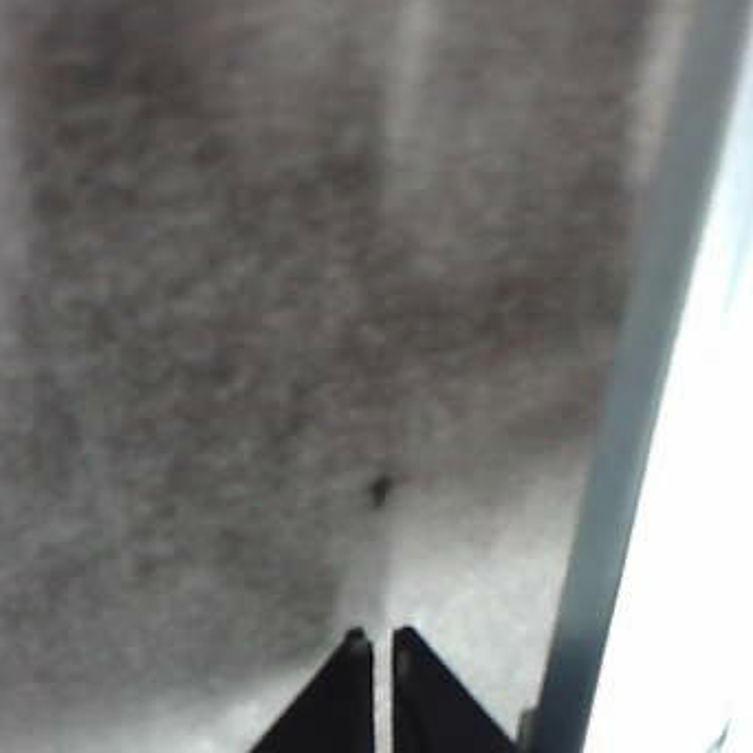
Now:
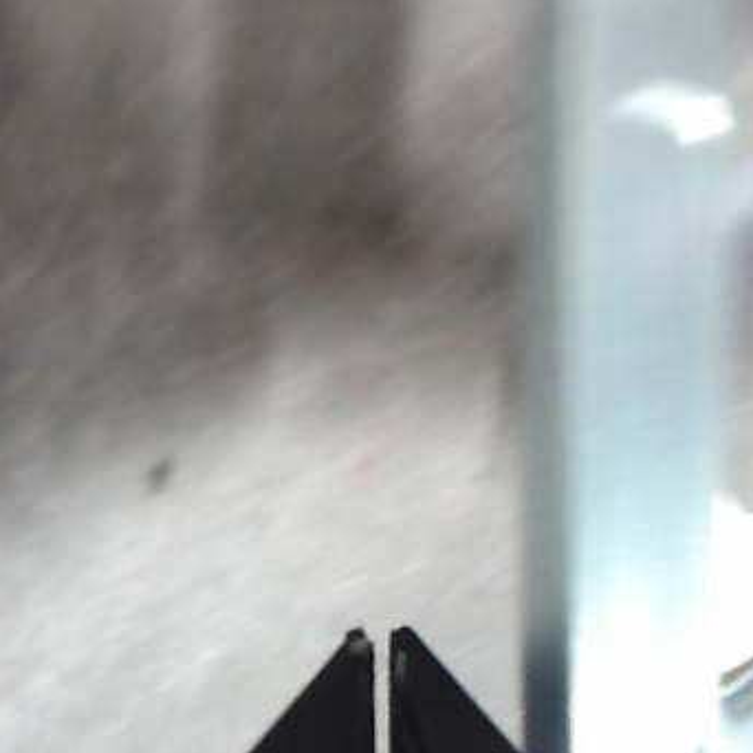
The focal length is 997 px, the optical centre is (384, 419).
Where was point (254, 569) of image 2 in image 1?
[482, 589]
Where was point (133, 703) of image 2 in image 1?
hidden
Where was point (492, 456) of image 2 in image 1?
hidden
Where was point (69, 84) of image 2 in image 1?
[317, 29]
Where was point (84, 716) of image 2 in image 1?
hidden
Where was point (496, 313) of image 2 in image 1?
out of view
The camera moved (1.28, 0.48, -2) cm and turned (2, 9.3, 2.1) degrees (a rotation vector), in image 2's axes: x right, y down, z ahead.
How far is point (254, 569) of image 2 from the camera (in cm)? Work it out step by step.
Match in image 1: (482, 589)
Lens distortion: small
Corrected for the turn = (482, 589) rotated by (-2, -9.3, -2.1) degrees = (327, 624)
Disparity in x = 327 − 254 = 73 px
Pixels from centre = 327 − 384 = -57 px
Depth = (focal length × move right − pixels from centre × move ahead) / disparity = (997 × 1.28 − (-57) × (-2)) / 73 = (1276.16 − 114) / 73 = 1162.16 / 73 = 15.9 cm
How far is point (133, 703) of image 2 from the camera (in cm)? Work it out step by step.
Match in image 1: hidden, so can't triangulate
Estimated depth ≈ 15.4 cm
